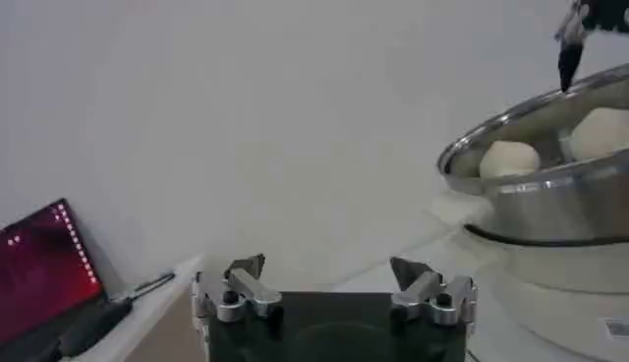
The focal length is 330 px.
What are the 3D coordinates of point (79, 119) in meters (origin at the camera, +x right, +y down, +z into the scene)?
(-0.512, -0.134, 0.704)

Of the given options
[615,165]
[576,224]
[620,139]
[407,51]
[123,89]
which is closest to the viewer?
[615,165]

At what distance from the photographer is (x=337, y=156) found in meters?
0.68

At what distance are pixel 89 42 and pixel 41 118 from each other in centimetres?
20.4

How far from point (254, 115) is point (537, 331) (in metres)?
0.57

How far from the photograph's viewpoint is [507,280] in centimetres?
36.7

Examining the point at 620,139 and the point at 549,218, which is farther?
the point at 620,139

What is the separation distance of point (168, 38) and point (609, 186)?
72.5 cm

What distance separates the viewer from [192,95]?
67.6cm

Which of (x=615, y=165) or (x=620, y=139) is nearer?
(x=615, y=165)

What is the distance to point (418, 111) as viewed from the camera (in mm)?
652

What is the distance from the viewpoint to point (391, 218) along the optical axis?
2.283 ft

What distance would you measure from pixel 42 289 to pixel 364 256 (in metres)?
0.75

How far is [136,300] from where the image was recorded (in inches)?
23.87

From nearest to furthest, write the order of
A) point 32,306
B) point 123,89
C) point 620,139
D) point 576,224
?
point 576,224
point 620,139
point 123,89
point 32,306

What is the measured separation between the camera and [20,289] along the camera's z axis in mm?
756

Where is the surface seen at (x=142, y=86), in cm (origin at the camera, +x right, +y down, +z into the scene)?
(-35.9, -19.9, 68.0)

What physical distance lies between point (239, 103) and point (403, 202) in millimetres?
400

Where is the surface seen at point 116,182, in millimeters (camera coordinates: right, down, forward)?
(-440, 4, 722)

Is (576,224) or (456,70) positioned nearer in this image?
(576,224)

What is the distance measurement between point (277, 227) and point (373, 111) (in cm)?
32.0

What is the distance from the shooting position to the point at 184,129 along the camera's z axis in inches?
27.15

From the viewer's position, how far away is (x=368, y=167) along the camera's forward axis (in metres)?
0.68
